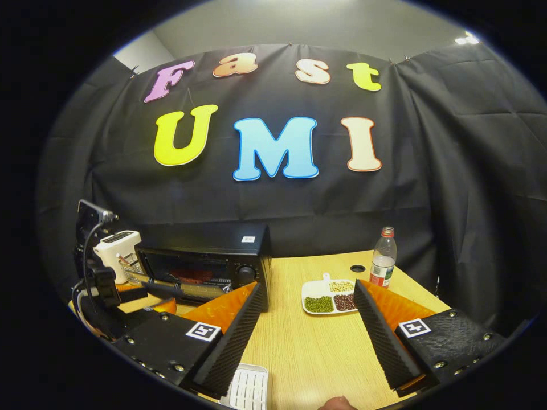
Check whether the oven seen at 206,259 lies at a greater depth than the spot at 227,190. no
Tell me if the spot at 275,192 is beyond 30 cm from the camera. yes
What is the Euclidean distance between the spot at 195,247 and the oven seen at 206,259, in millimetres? about 43 mm
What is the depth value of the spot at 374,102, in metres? about 0.662 m
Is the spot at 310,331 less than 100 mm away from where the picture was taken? no
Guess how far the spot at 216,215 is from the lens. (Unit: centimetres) about 73.2 cm
